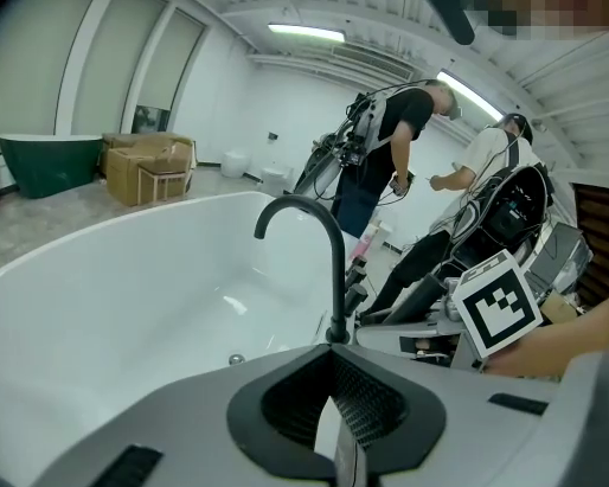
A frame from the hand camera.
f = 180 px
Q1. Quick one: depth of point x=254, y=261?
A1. 1188 millimetres

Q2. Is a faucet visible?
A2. yes

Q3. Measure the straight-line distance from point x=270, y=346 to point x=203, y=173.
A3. 3826 millimetres

